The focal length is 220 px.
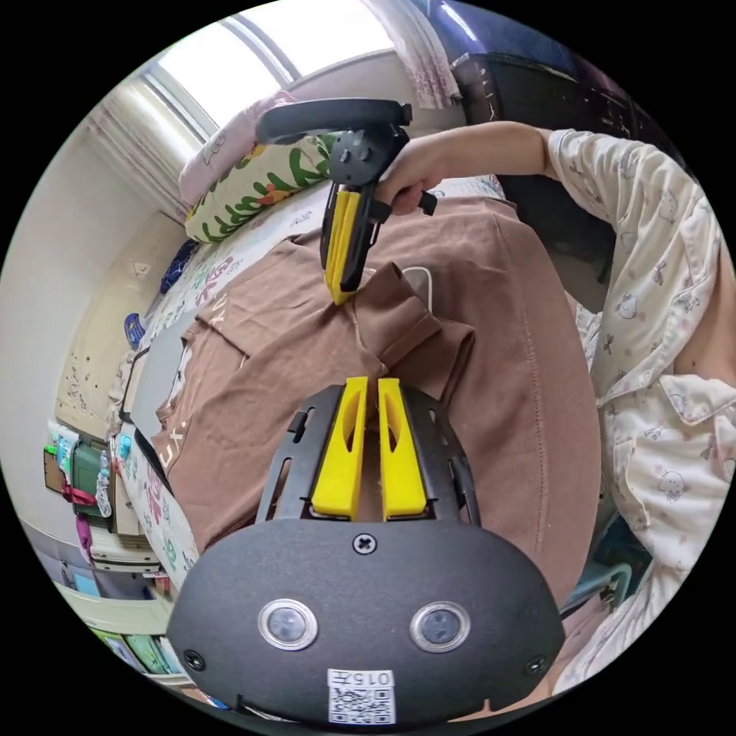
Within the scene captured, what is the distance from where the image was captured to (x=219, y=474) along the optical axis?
296 millimetres

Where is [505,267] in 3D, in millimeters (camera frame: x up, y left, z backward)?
(144, -182, -234)

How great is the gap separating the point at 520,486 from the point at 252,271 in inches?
27.44

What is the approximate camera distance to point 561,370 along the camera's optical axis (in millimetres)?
174

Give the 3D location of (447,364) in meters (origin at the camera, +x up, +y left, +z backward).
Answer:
(0.010, -0.078, -0.209)

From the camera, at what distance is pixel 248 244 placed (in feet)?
2.23

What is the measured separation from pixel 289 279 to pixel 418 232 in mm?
267

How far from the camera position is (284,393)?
0.963 feet

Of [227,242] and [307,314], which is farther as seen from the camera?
[227,242]

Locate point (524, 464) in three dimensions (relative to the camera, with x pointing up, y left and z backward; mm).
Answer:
(-83, -144, -160)

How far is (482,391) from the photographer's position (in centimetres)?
19.9

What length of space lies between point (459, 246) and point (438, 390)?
230mm

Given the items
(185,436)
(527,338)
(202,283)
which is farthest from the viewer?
(202,283)

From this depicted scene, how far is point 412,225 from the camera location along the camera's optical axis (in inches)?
13.13

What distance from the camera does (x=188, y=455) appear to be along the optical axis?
13.68 inches

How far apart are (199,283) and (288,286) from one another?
82.6cm

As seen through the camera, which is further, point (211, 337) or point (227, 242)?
point (227, 242)

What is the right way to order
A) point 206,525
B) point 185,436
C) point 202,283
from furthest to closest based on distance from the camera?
point 202,283 > point 185,436 > point 206,525

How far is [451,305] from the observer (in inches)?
9.70

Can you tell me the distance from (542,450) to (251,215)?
1.47 m

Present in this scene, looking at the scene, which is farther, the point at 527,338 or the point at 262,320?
the point at 262,320

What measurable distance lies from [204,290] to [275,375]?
74.9 cm

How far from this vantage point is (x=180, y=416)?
0.41m
